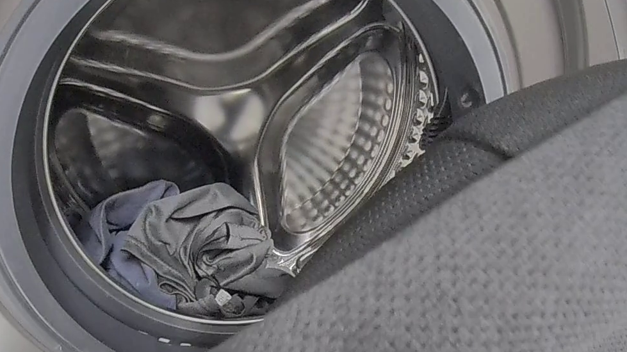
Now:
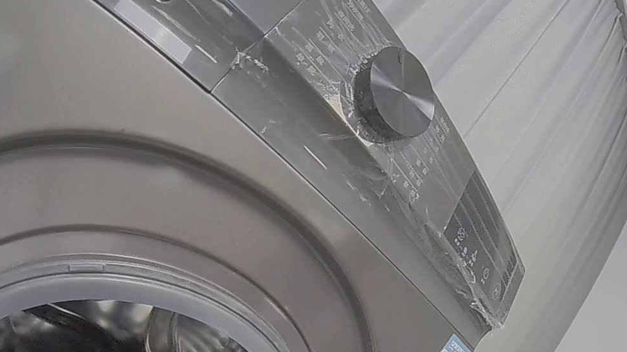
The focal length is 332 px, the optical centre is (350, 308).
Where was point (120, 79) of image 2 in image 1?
out of view
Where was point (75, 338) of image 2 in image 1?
[170, 149]
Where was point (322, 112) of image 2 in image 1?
out of view
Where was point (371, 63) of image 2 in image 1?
out of view
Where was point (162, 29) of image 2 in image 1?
out of view
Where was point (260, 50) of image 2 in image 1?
out of view
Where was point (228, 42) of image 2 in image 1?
out of view
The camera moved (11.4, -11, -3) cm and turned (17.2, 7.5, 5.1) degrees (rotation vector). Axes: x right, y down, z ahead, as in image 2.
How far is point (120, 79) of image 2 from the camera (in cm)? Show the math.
Match in image 1: out of view, so can't triangulate
Depth by eye: about 12.2 cm
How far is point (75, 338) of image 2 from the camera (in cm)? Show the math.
Match in image 1: (170, 149)
Lens distortion: too large to triangulate
Depth by eye: about 40.2 cm
